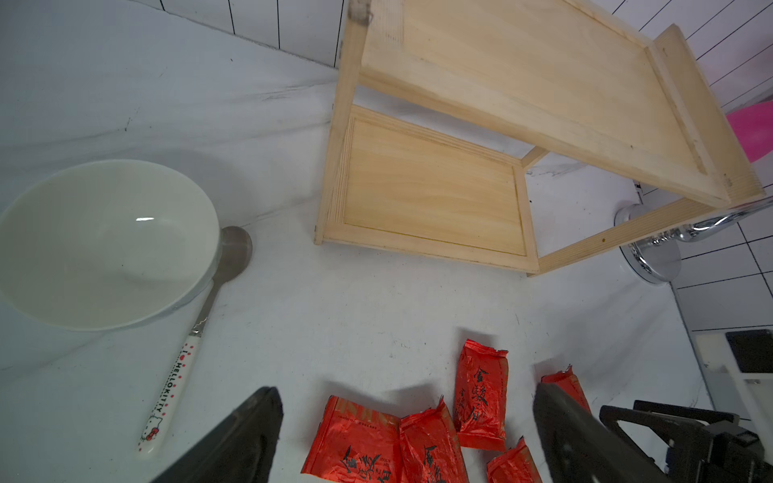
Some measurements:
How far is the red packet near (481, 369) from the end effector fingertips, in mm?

225 mm

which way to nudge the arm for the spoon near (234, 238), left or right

left

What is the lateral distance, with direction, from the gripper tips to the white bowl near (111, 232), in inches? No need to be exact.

left 9 in

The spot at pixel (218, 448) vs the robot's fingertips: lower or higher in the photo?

lower

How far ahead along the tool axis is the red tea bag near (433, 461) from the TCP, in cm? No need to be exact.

7 cm

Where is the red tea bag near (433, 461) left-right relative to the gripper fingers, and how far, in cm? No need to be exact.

right 3 cm

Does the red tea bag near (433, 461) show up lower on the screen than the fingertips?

yes

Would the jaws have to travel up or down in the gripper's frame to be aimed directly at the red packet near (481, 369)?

down

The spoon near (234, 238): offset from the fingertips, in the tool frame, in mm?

left 152 mm, down 23 mm, forward 163 mm

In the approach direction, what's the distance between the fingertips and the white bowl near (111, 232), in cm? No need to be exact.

14 cm

